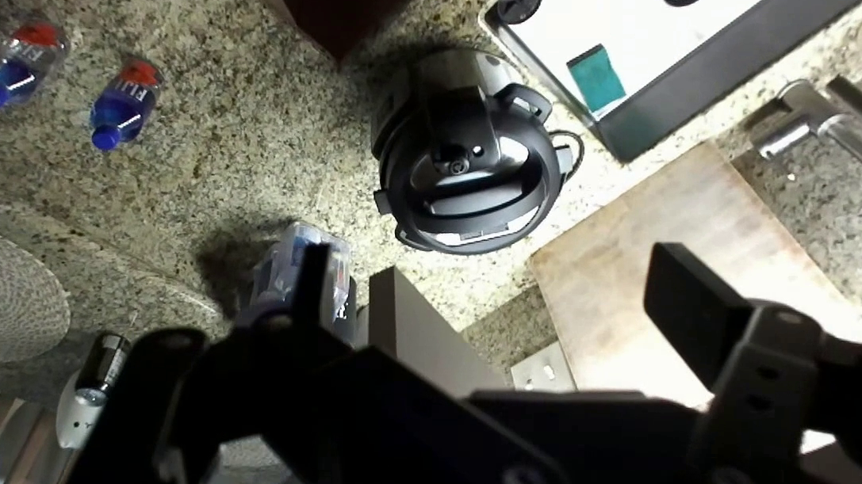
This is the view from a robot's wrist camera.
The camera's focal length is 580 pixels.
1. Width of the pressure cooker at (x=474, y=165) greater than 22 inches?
No.
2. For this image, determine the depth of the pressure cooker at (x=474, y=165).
27 inches.
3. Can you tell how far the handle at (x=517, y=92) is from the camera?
29 inches.
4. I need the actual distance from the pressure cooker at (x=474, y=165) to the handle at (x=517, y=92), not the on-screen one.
5 inches.
